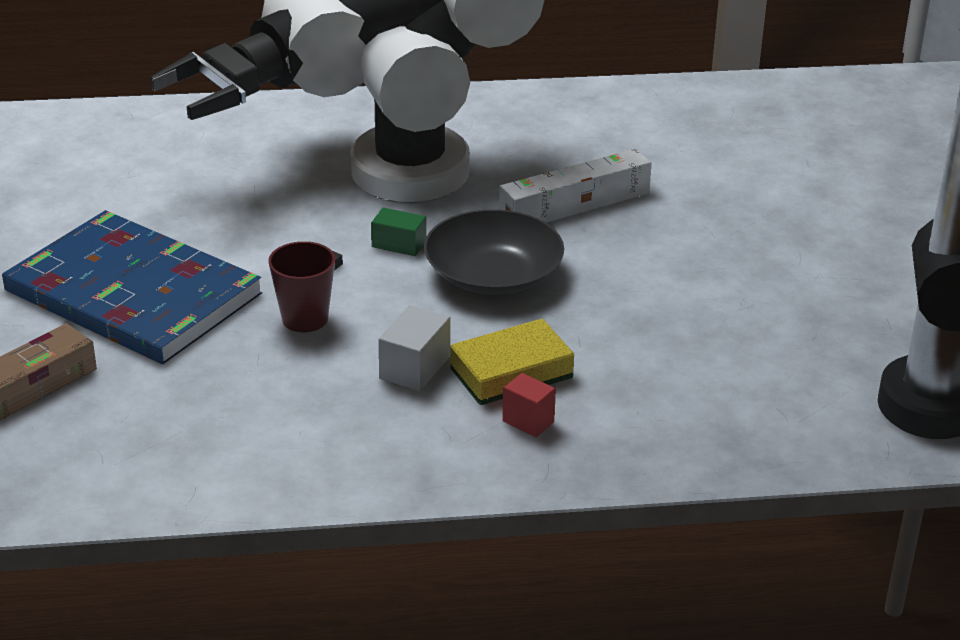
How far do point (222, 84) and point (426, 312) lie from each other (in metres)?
0.395

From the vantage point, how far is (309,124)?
7.478 feet

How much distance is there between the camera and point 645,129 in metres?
2.280

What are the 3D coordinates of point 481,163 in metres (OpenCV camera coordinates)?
(0.002, -0.192, 2.207)

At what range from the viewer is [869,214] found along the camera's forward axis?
2.123 m

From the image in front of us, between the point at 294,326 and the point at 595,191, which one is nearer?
the point at 294,326

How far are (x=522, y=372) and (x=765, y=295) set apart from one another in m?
0.327

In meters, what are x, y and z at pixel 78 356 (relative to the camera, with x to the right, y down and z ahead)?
(-0.408, 0.037, 1.833)

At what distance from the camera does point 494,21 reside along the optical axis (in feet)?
6.682

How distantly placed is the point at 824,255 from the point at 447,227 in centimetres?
43.0

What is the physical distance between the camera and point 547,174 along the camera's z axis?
210.2cm

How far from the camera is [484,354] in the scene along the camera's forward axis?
183.7 centimetres

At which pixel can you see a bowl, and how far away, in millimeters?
(494, 251), 2042 millimeters

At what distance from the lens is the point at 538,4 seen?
204.4 centimetres

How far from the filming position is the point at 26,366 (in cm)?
180.2

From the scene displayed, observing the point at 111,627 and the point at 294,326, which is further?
the point at 111,627

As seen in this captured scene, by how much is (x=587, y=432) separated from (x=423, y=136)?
0.492 m
